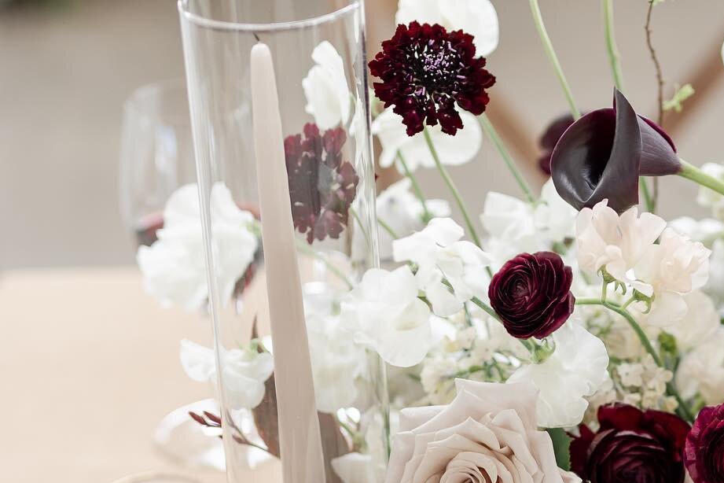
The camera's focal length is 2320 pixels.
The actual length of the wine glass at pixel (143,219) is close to 0.25 m.
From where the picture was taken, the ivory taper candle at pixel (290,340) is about 1.10 m away.
